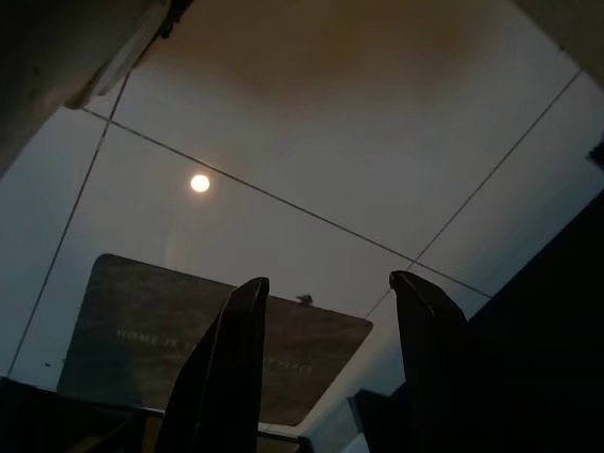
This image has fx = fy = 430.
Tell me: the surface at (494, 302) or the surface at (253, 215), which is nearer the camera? The surface at (253, 215).
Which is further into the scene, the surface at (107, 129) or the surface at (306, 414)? The surface at (306, 414).
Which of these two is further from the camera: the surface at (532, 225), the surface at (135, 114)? The surface at (532, 225).
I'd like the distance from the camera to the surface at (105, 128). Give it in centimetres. Approximately 60.8 cm.
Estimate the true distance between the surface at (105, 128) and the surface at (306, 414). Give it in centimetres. Approximately 77.9 cm.
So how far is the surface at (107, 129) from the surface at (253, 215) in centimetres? Approximately 25.5 cm.
